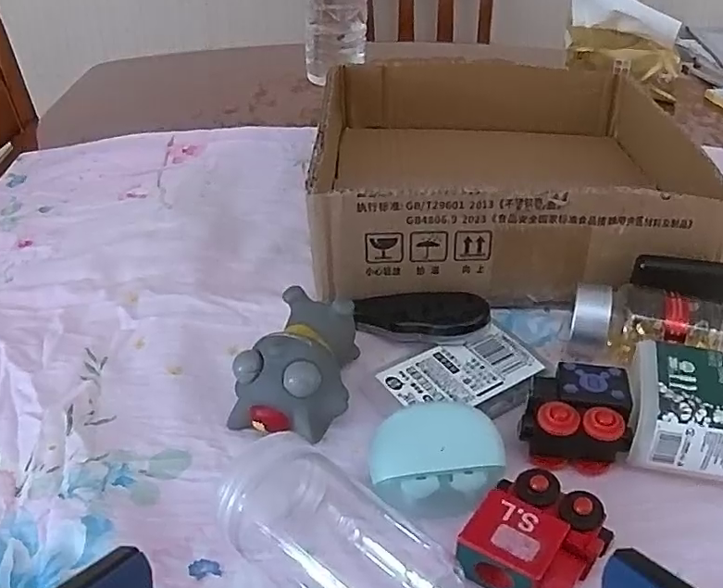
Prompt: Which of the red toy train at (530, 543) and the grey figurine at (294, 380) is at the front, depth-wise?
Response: The red toy train

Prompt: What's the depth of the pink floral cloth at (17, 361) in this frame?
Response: Approx. 0.362 m

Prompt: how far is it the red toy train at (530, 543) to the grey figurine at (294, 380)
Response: Approx. 0.126 m

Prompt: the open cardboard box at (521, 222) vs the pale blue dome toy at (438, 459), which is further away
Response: The open cardboard box

